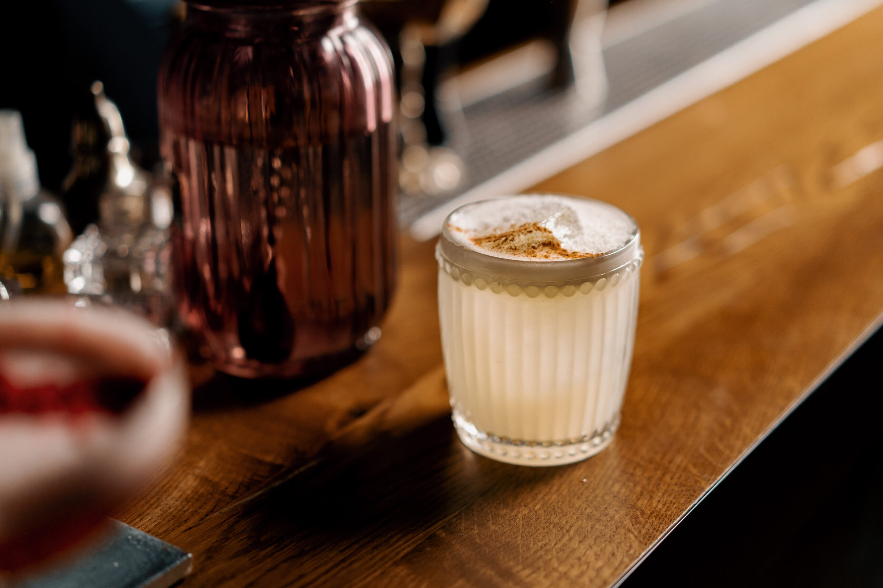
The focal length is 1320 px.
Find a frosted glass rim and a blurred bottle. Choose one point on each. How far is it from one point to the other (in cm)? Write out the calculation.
Frosted glass rim: at (533, 266), depth ≈ 52.0 cm
Blurred bottle: at (122, 230), depth ≈ 70.1 cm
Offset across the image ≈ 20.7 cm
Depth offset = 70.1 − 52.0 = 18.1 cm
Straight-line distance = √(offset across the image² + depth offset²) = √(20.7² + 18.1²) = 27.5 cm
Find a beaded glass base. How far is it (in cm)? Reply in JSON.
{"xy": [532, 448], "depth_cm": 56.1}
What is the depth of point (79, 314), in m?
0.41
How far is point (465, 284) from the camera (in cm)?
54.5
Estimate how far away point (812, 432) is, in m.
0.63
